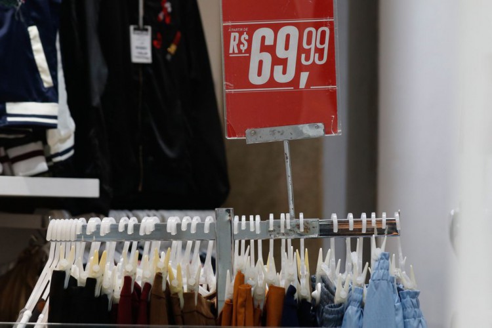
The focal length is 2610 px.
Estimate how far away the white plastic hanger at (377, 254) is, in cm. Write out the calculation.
Opposite edges: (373, 235), (371, 270)
Physical size ≈ 6.1 cm
Size in pixels = √((373 - 371)² + (270 - 235)²) = 35 px
Depth = focal length · physical size / size in pixels = 2610 · 6.1 / 35 = 454.9 cm
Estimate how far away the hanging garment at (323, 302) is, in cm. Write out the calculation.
Opposite edges: (322, 275), (327, 327)
Physical size ≈ 9.5 cm
Size in pixels = √((327 - 322)² + (327 - 275)²) = 52 px
Depth = focal length · physical size / size in pixels = 2610 · 9.5 / 52 = 476.8 cm
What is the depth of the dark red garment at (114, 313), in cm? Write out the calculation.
Opposite edges: (114, 303), (113, 323)
Physical size ≈ 3.6 cm
Size in pixels = √((114 - 113)² + (323 - 303)²) = 20 px
Depth = focal length · physical size / size in pixels = 2610 · 3.6 / 20 = 469.8 cm
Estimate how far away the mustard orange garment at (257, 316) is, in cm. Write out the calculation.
Opposite edges: (257, 307), (257, 326)
Physical size ≈ 3.4 cm
Size in pixels = 326 - 307 = 19 px
Depth = focal length · physical size / size in pixels = 2610 · 3.4 / 19 = 467.1 cm
